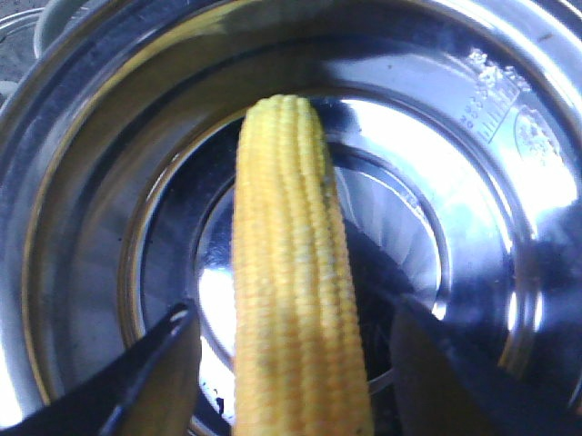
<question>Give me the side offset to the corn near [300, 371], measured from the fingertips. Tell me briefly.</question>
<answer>From here, 1 millimetre to the right.</answer>
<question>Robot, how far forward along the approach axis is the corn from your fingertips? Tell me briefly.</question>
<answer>7 millimetres forward.</answer>
